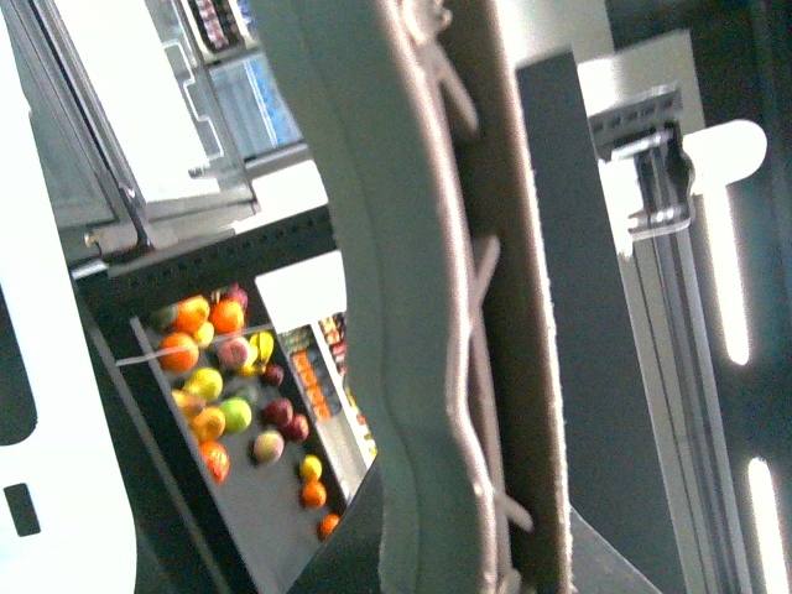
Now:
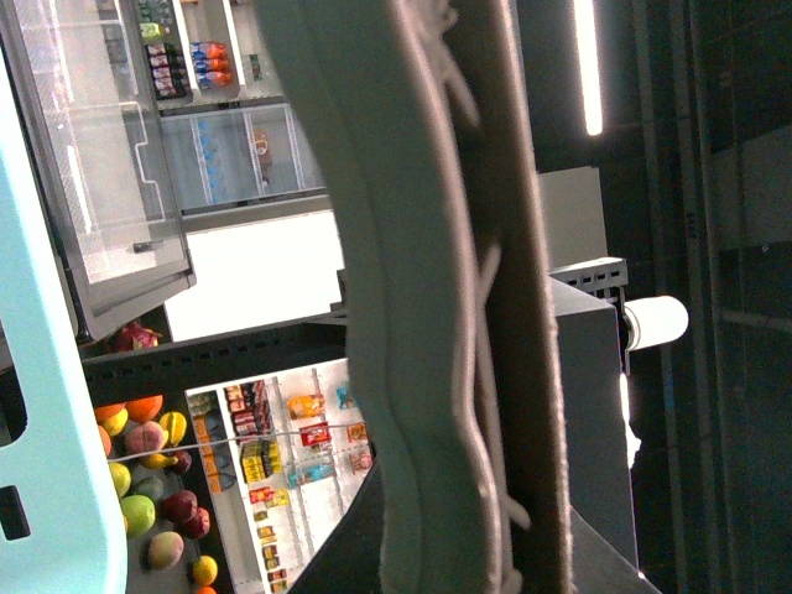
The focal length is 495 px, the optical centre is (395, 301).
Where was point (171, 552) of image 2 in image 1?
[272, 450]
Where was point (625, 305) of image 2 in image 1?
[684, 139]
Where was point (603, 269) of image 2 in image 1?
[652, 102]
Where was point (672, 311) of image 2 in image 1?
[745, 140]
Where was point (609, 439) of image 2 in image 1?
[583, 202]
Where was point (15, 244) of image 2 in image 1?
out of view
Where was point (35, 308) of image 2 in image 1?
out of view
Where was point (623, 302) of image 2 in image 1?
[678, 136]
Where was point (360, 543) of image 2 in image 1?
on the gripper
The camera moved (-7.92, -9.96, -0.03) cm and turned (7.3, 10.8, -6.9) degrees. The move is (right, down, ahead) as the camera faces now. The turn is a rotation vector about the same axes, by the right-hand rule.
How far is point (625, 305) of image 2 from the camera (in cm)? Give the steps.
Match in image 1: (684, 139)
Lens distortion: small
Corrected for the turn = (684, 139) rotated by (-7.3, -10.8, 6.9) degrees = (576, 243)
Parallax in y = 243 - 305 = -62 px
Pixels from centre = 243 - 301 = -58 px
Depth = (focal length * move down - pixels from centre * move ahead) / parallax = (495 * (-9.96) - (-58) * (-0.03)) / (-62) = (-4930.2 - 1.74) / (-62) = -4931.94 / (-62) = 79.5 cm
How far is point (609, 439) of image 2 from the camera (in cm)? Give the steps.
Match in image 1: (583, 202)
Lens distortion: small
Corrected for the turn = (583, 202) rotated by (-7.3, -10.8, 6.9) degrees = (487, 286)
Parallax in y = 286 - 439 = -153 px
Pixels from centre = 286 - 301 = -15 px
Depth = (focal length * move down - pixels from centre * move ahead) / parallax = (495 * (-9.96) - (-15) * (-0.03)) / (-153) = (-4930.2 - 0.45) / (-153) = -4930.65 / (-153) = 32.2 cm
